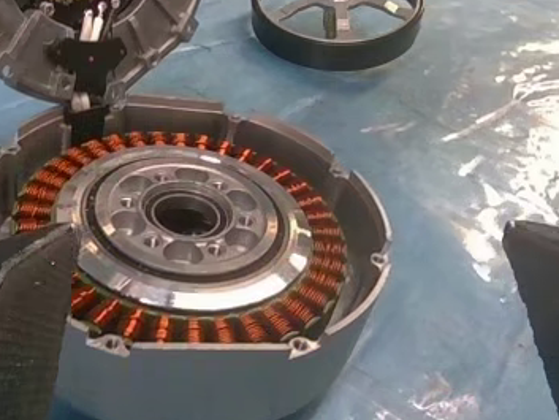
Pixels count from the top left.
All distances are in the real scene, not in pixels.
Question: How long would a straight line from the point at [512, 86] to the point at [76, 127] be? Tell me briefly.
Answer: Estimated: 23.1 cm.

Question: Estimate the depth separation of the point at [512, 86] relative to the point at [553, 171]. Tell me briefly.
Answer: Just about 5.9 cm.

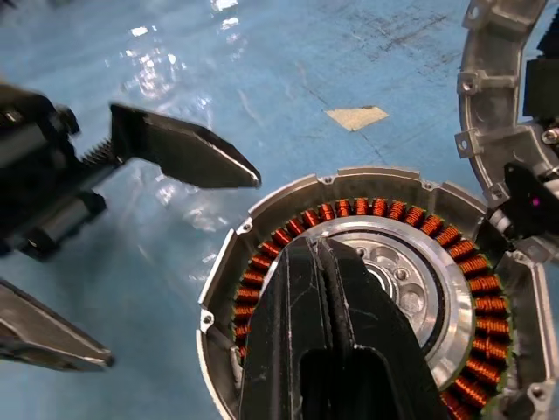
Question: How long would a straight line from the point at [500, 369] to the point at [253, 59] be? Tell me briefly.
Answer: Estimated: 25.6 cm.

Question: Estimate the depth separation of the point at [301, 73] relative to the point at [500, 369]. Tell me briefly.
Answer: Just about 15.7 cm.

